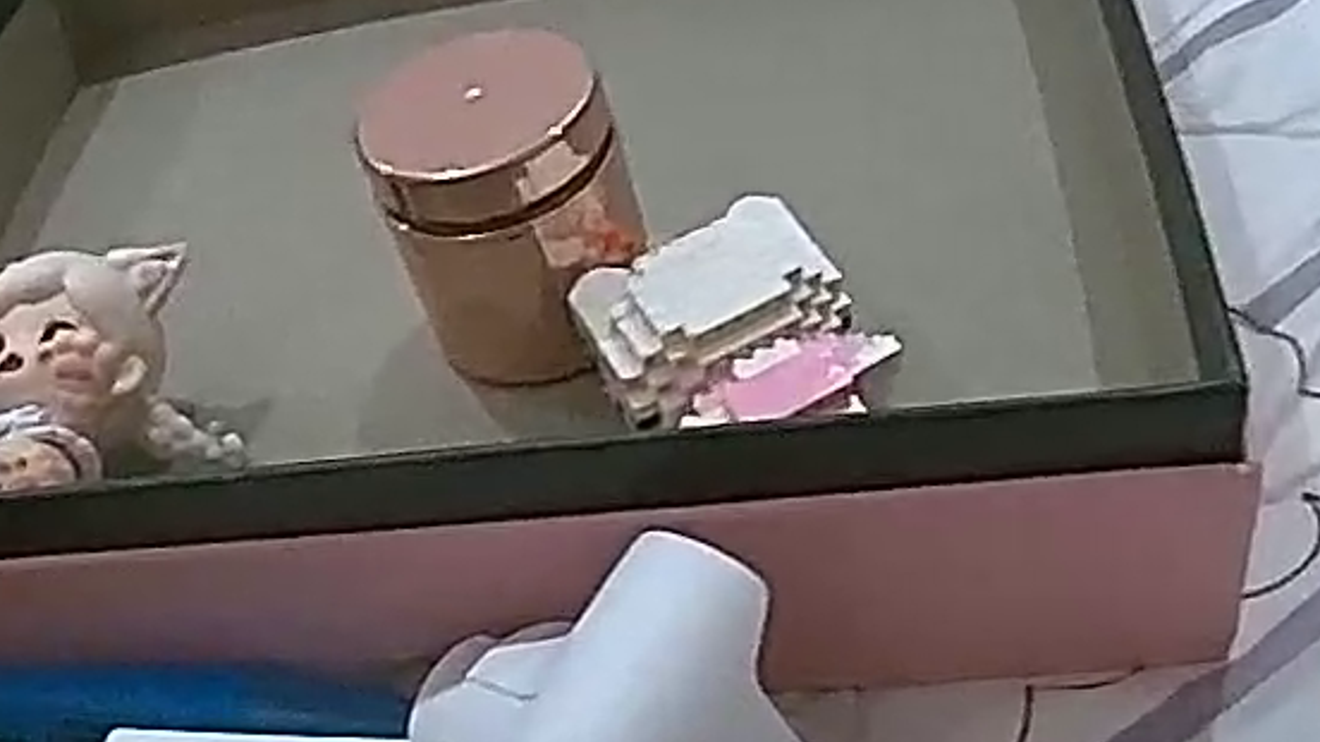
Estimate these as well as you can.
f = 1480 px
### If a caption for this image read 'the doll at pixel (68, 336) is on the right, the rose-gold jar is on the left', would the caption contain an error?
yes

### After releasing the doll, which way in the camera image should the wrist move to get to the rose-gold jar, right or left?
right

